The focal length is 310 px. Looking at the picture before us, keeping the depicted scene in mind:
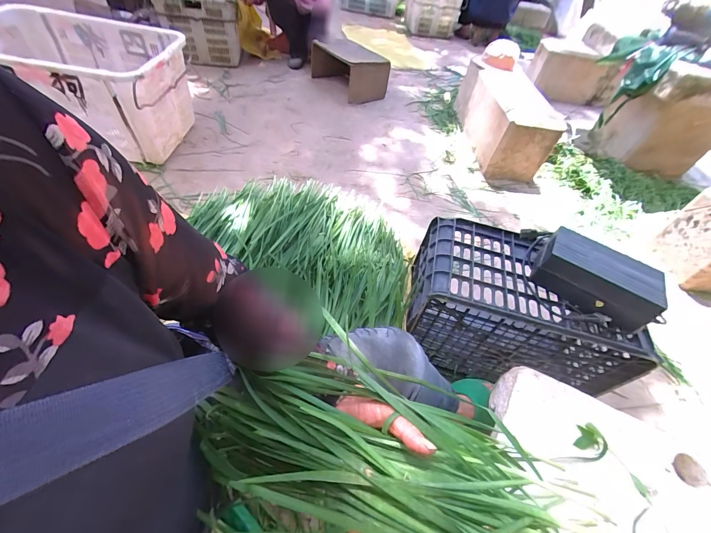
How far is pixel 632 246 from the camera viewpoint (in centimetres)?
132.4

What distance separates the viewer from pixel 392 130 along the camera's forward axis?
1673 millimetres

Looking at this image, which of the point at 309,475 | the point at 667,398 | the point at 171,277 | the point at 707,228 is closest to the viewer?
the point at 171,277

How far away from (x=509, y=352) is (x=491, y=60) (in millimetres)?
1619

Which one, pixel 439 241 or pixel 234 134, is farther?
pixel 234 134

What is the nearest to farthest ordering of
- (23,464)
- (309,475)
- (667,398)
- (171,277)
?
(23,464) < (171,277) < (309,475) < (667,398)

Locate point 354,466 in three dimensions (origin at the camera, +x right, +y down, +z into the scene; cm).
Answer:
(-0.1, 18.6, 29.1)

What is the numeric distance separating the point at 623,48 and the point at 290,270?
1894mm

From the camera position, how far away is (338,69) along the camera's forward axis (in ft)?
5.67

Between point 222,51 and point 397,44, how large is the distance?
4.545ft

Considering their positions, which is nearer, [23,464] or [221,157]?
[23,464]

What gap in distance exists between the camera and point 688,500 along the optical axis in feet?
1.63

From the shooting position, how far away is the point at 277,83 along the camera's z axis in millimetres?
1751

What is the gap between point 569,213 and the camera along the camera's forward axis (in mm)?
1396

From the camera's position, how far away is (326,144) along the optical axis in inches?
61.01

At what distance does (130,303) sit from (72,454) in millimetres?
75

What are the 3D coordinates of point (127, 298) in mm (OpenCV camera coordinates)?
(-130, 18, 178)

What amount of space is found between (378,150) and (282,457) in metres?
1.49

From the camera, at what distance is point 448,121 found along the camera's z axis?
1859mm

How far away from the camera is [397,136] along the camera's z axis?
1.67 m

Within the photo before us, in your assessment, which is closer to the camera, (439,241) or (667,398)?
(439,241)

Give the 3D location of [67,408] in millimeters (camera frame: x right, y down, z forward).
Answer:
(-134, 66, 146)

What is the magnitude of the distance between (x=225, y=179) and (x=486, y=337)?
113.3 centimetres
